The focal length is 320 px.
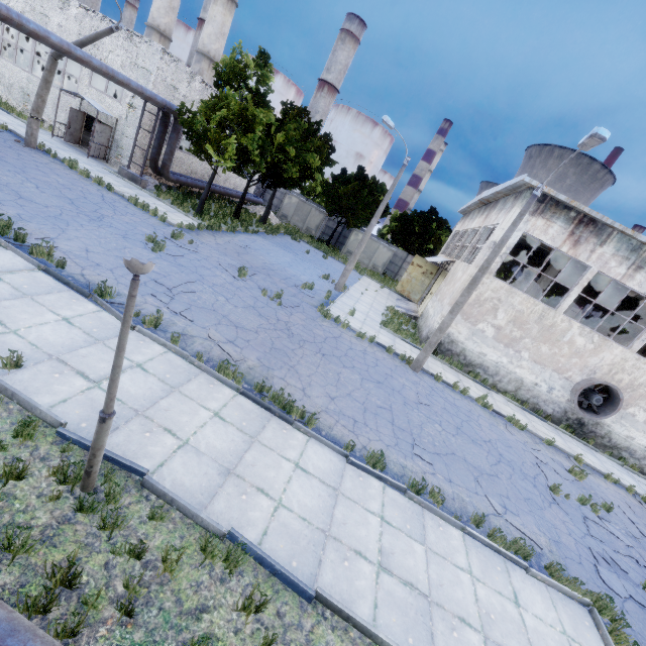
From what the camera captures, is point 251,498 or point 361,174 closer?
point 251,498

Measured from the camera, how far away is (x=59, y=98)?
20266 mm

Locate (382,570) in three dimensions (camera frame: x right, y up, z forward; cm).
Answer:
(101, -422, 550)

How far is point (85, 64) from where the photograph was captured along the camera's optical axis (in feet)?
47.6

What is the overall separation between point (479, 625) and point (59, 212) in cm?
1655

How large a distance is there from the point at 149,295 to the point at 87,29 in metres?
22.7

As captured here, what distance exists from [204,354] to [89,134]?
101ft

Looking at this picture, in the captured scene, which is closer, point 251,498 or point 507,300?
point 251,498

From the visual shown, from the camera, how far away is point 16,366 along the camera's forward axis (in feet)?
18.1

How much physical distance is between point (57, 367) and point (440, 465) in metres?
9.41

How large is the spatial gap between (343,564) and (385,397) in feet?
21.1

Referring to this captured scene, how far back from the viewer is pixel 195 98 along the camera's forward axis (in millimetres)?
23812

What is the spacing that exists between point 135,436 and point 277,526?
9.24ft

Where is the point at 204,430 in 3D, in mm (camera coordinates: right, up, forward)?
(-2314, -2097, 6301)

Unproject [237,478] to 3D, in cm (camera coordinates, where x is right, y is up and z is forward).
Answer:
(-151, -276, 572)

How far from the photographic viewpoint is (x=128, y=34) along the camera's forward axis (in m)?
19.8

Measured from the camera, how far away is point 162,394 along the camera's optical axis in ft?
21.6

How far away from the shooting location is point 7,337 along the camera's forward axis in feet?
19.7

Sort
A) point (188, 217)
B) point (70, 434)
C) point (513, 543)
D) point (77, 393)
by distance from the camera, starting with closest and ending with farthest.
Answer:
point (70, 434) → point (77, 393) → point (513, 543) → point (188, 217)

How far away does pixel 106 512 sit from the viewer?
13.1 feet

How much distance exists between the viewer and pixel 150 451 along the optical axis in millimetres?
5391

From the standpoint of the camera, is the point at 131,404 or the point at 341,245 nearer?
the point at 131,404

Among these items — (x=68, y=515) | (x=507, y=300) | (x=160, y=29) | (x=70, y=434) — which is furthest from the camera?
(x=160, y=29)
